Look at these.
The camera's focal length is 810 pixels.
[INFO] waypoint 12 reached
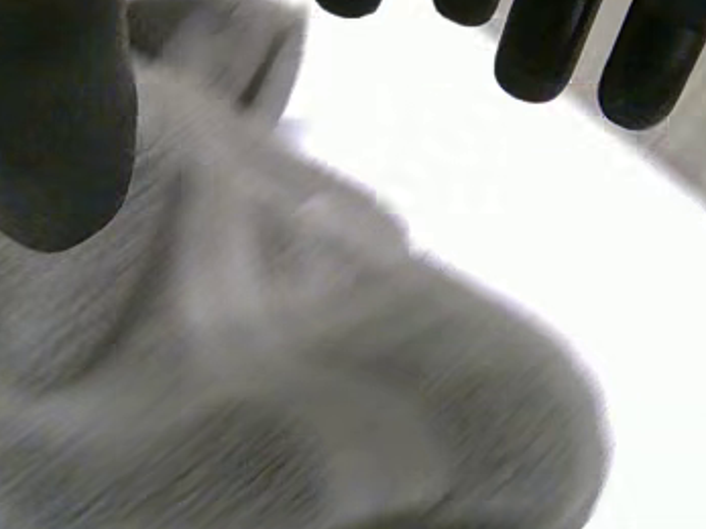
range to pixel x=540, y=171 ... 567 mm.
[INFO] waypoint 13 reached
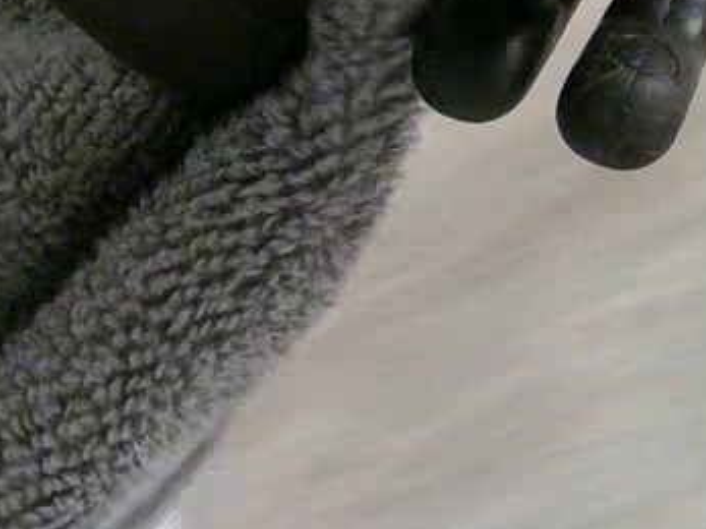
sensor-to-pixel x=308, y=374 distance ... 582 mm.
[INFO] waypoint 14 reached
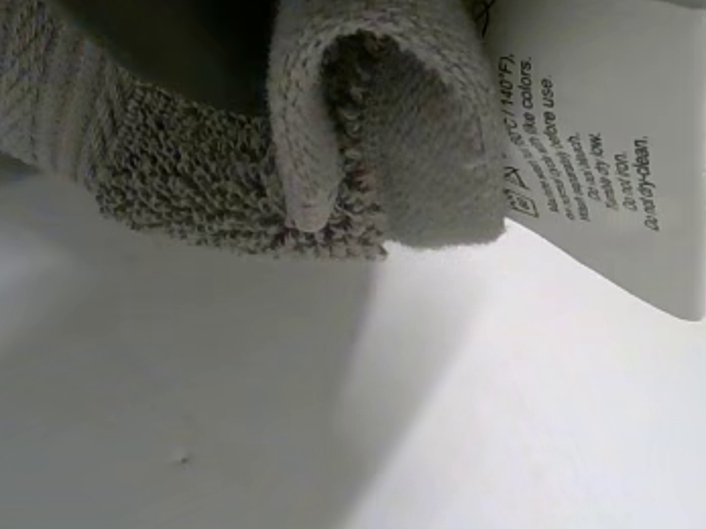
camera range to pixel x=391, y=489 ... 200 mm.
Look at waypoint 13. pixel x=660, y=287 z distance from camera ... 517 mm.
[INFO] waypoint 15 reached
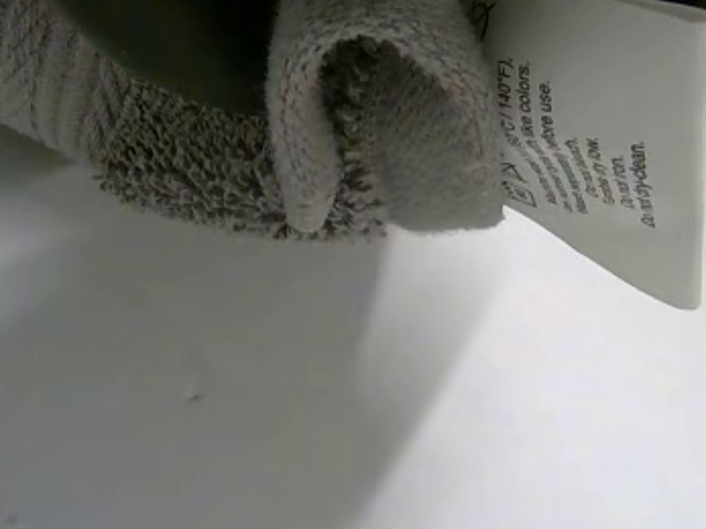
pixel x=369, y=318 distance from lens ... 221 mm.
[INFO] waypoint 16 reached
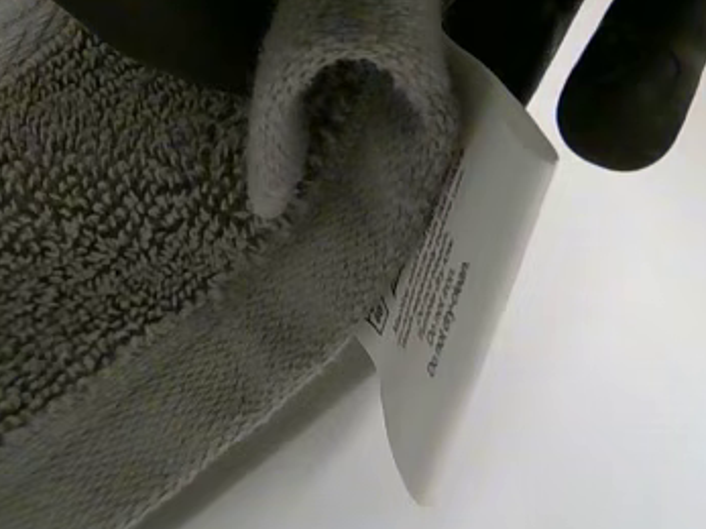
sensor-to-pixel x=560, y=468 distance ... 253 mm.
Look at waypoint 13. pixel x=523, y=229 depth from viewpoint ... 552 mm.
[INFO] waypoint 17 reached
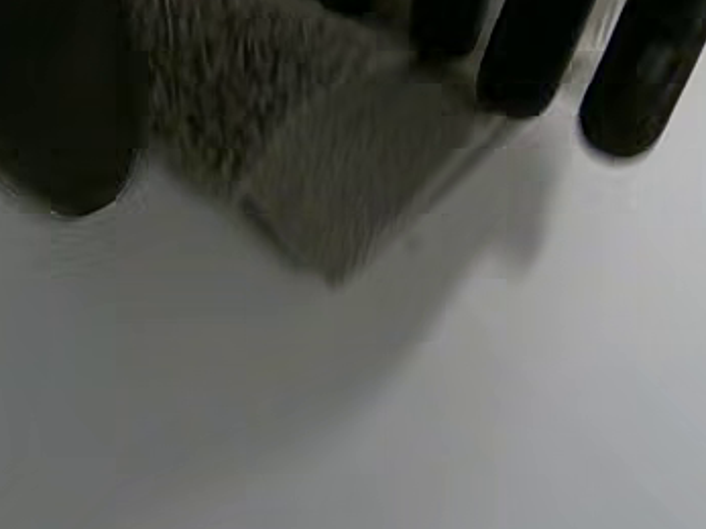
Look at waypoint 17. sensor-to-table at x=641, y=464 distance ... 154 mm.
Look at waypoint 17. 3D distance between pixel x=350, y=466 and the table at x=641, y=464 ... 60 mm.
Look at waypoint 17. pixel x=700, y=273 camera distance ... 186 mm.
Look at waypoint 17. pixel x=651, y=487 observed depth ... 153 mm.
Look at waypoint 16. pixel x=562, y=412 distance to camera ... 266 mm.
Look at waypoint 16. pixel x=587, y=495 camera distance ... 254 mm.
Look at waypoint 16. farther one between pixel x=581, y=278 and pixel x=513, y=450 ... Pixel x=581, y=278.
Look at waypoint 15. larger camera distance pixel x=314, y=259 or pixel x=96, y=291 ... Pixel x=314, y=259.
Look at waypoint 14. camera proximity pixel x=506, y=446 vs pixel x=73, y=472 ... Pixel x=73, y=472.
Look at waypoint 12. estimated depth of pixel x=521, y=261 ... 478 mm.
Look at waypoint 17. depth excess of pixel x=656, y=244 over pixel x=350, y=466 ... 56 mm.
